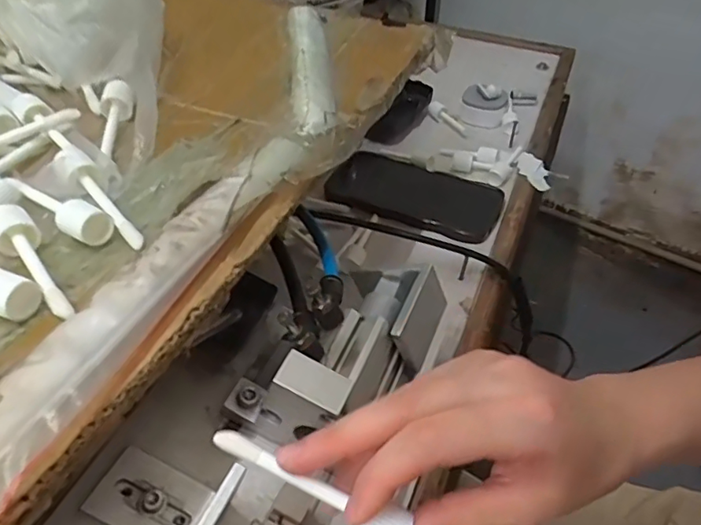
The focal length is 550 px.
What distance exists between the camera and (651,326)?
1.391 meters

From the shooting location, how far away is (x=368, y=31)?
439 mm

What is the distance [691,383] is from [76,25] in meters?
0.401

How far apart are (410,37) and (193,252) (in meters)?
0.267

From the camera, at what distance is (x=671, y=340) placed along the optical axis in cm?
137.0

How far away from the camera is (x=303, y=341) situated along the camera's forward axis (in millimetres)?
284

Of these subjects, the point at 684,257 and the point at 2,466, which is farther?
the point at 684,257

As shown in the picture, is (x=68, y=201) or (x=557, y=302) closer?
(x=68, y=201)

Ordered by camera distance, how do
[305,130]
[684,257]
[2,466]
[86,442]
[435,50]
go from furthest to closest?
[684,257] → [435,50] → [305,130] → [86,442] → [2,466]

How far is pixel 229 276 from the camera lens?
0.876 feet

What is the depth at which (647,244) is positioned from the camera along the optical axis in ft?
4.575

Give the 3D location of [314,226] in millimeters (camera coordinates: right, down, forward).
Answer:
(-24, -24, 371)

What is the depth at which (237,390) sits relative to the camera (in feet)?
1.035

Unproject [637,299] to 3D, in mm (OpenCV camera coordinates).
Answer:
(768, 100, 1415)

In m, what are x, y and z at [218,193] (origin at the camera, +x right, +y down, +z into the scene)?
(-0.066, -0.035, 0.282)

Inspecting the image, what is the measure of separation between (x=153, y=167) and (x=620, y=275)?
1410 millimetres

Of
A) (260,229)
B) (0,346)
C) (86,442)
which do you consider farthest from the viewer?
(260,229)

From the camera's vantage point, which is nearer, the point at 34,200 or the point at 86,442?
the point at 86,442

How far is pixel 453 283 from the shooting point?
1.493 feet

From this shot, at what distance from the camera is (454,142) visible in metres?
0.626

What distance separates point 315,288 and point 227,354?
0.075m

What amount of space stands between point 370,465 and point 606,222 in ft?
4.794

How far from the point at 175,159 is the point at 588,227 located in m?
1.434
